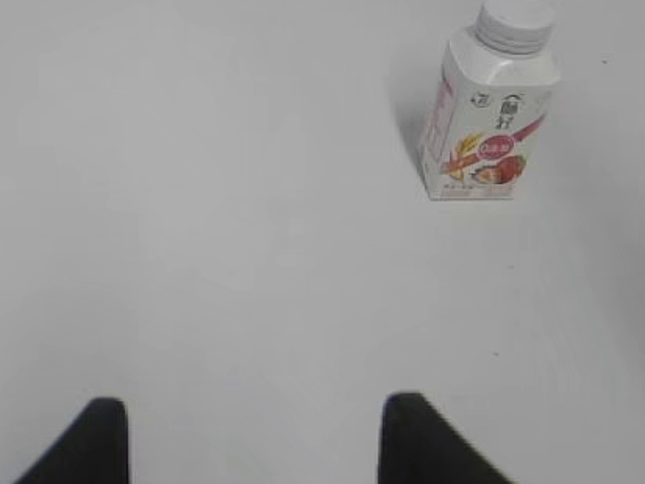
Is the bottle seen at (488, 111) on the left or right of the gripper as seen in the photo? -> Right
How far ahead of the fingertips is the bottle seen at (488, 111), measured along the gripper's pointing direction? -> 32.2 centimeters
